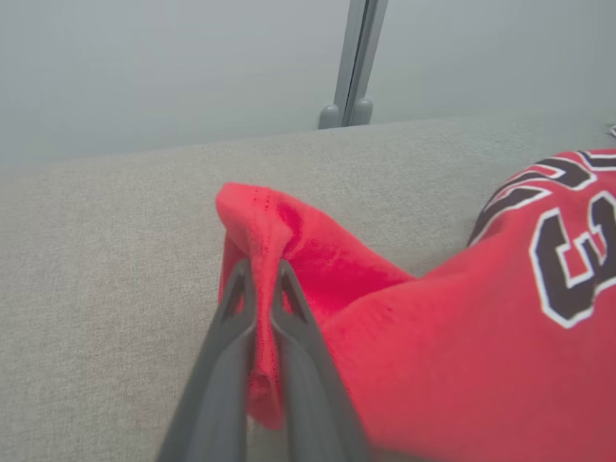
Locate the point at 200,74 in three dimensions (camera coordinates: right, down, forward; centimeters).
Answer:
(-17.3, -25.2, 55.0)

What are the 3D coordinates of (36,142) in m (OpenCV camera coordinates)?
(-0.435, -0.141, 0.515)

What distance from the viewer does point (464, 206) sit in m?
0.304

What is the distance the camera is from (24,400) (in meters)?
0.171

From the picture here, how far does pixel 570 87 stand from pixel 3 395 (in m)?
1.149

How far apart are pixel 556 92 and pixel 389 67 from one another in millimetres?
476

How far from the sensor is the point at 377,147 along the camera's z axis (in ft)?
1.244

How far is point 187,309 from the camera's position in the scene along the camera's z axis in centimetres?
21.6

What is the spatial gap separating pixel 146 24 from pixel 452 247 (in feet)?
1.621

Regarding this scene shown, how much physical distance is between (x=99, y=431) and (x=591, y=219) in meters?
0.245

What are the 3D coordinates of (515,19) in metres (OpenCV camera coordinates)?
(0.401, -0.409, 0.701)

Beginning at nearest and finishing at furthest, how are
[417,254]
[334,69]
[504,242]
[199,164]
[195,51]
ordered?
[504,242]
[417,254]
[199,164]
[195,51]
[334,69]

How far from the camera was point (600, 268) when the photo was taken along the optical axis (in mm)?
157

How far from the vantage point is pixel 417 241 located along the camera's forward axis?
271 mm

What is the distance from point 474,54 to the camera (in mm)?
728

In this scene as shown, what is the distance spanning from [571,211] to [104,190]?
1.066 feet

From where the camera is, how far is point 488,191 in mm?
321

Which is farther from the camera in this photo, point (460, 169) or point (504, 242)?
point (460, 169)

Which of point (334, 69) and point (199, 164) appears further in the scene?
point (334, 69)

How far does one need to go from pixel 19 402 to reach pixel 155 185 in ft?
0.630

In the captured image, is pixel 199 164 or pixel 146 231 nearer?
pixel 146 231

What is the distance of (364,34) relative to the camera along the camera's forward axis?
62.2 centimetres

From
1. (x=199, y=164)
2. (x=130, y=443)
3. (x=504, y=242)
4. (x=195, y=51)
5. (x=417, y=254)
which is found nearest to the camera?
(x=504, y=242)
